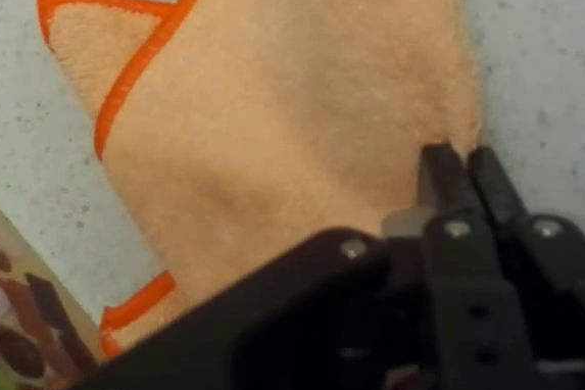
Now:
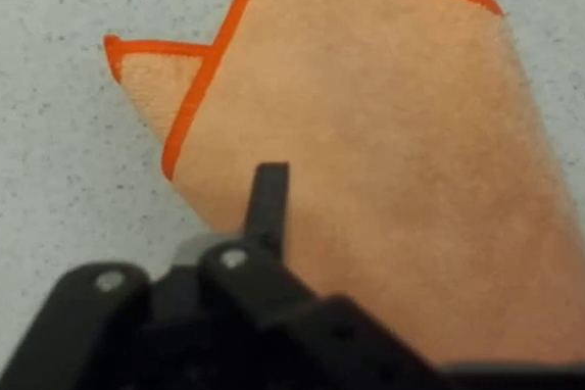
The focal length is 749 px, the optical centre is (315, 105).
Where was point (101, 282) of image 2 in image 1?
on the gripper
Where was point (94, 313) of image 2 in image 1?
on the gripper
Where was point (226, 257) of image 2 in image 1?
on the gripper
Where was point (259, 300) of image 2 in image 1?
on the gripper
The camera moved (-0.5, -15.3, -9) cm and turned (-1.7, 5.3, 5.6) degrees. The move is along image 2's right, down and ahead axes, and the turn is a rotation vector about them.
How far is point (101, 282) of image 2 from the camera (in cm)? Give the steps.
Same point in image 1: it moves with the camera, so can't triangulate
Depth ≈ 11.0 cm
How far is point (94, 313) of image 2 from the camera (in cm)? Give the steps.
Same point in image 1: it moves with the camera, so can't triangulate
Depth ≈ 10.4 cm
